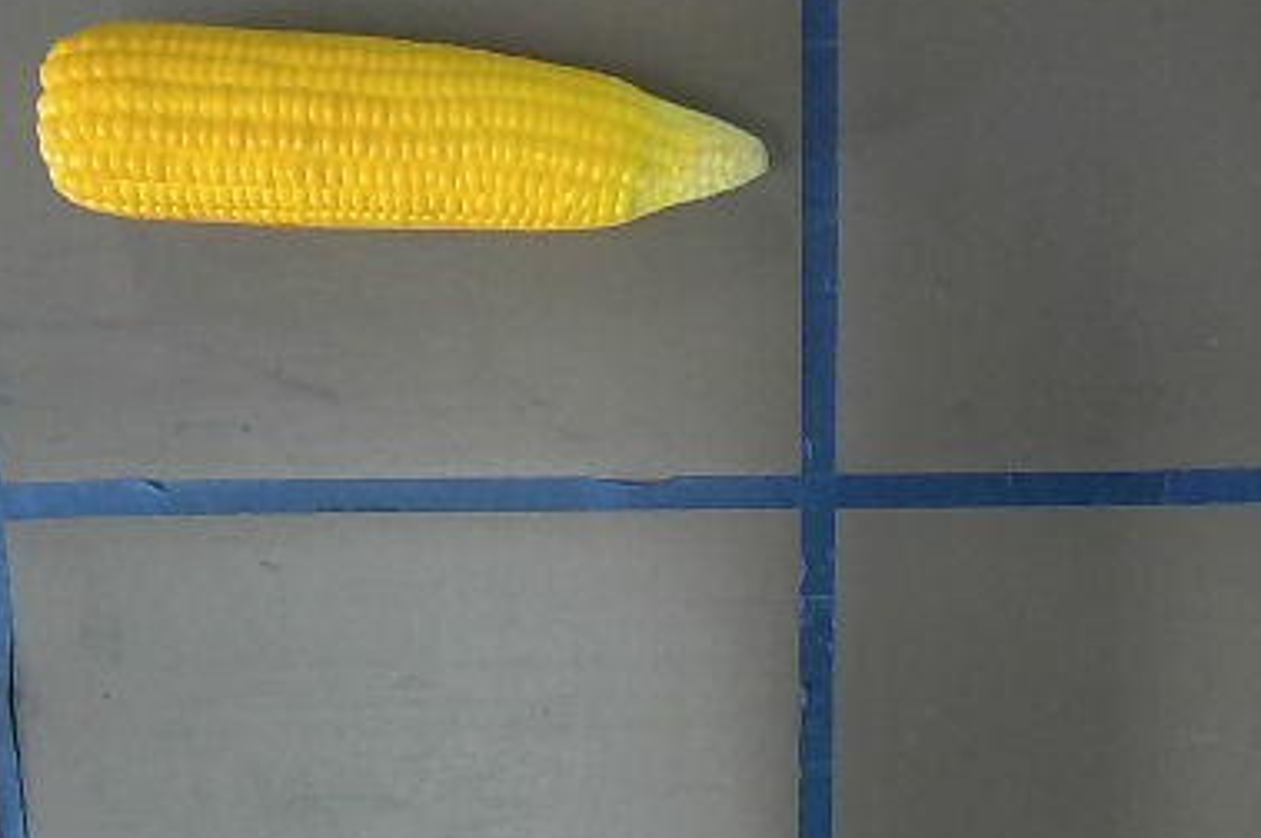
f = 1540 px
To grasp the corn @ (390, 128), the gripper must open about 0.046 m.
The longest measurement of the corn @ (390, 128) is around 0.181 m.
